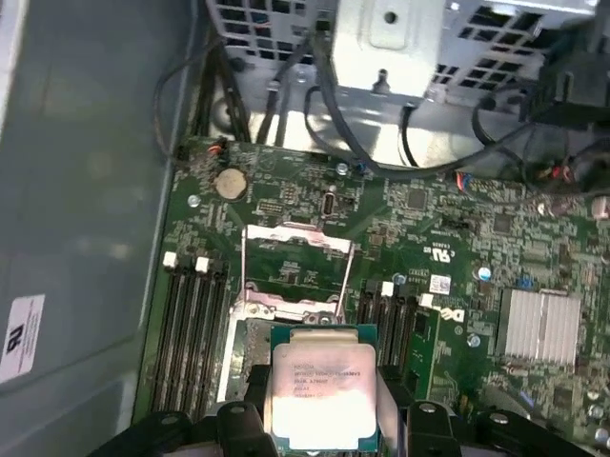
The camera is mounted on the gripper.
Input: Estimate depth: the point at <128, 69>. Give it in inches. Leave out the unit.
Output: 7.1
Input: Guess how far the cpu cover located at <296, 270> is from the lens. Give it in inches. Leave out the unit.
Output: 9.7
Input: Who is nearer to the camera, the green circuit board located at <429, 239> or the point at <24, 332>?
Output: point at <24, 332>
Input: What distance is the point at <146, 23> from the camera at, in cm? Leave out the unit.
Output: 19.2
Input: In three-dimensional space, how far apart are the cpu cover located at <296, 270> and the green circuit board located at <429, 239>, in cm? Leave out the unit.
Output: 8.9
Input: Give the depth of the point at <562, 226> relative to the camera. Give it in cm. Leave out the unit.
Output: 24.7
